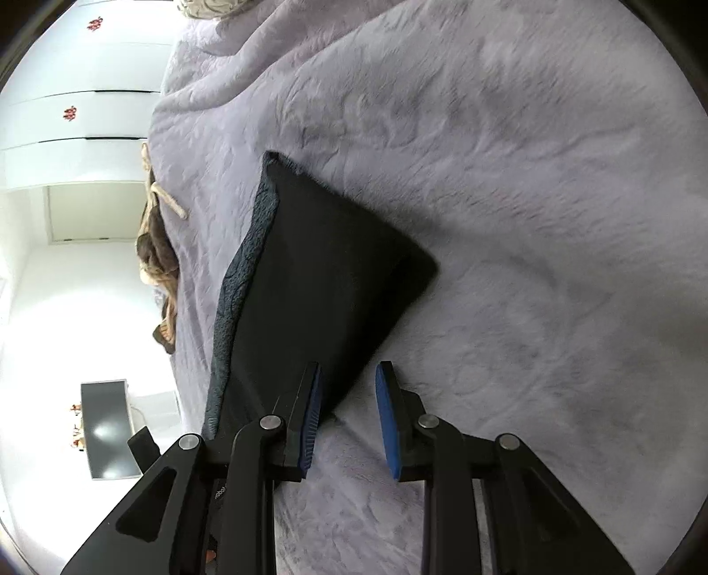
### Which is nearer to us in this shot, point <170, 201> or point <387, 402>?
point <387, 402>

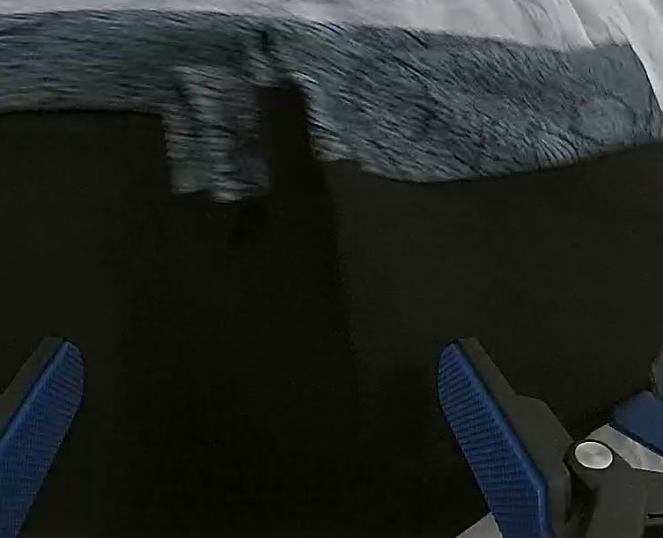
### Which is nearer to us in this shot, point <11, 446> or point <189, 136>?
point <11, 446>

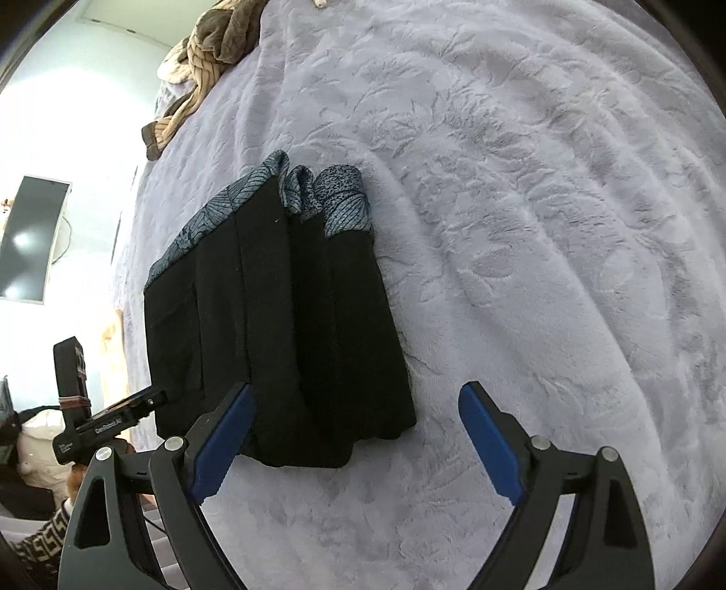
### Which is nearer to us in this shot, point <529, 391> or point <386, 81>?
point <529, 391>

